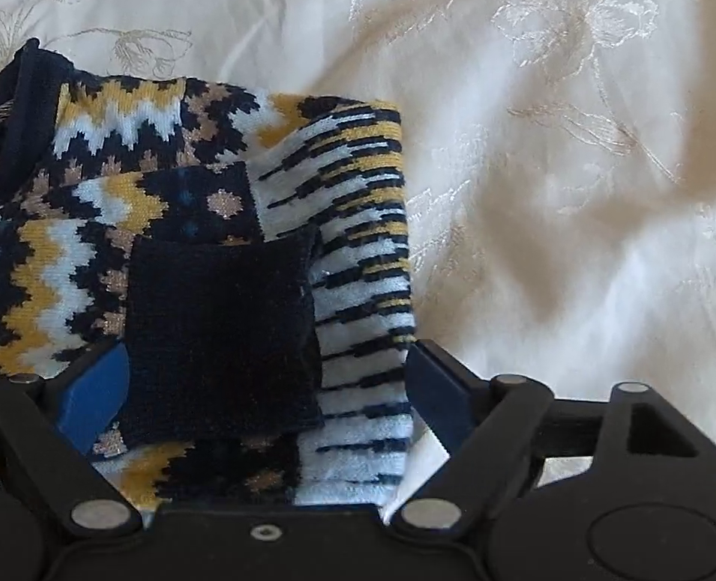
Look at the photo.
As seen in the photo, which lies farther from the camera: the point at (402, 299) or the point at (710, 83)?
The point at (710, 83).
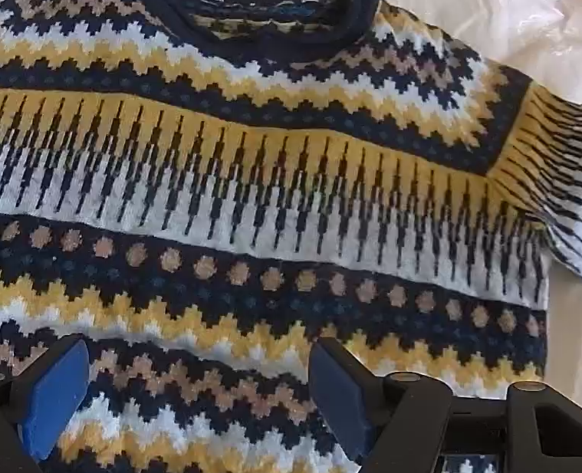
As seen in the photo, which lies farther from the camera: the point at (342, 84) or the point at (172, 193)?
The point at (342, 84).
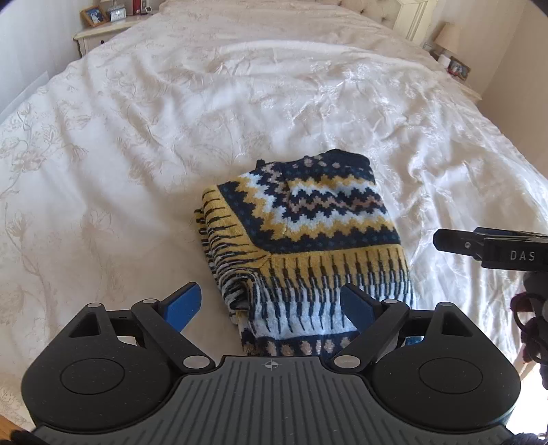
As seen in the photo, which lies farther from the camera: the point at (462, 182) or the point at (112, 223)?
The point at (462, 182).
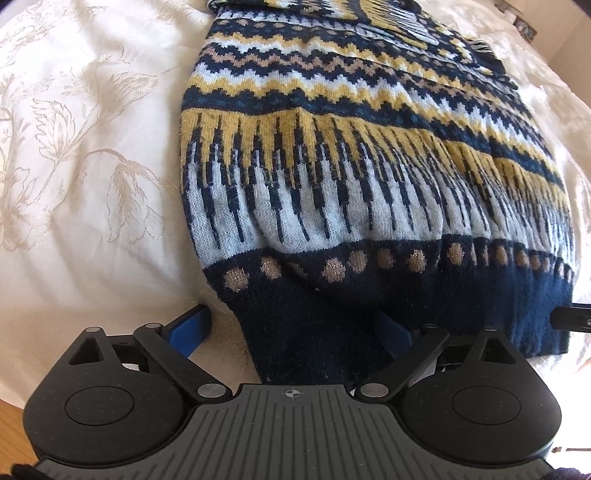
As seen in the photo, which lies farther from the camera: the point at (239, 321) or the point at (417, 192)?
The point at (417, 192).
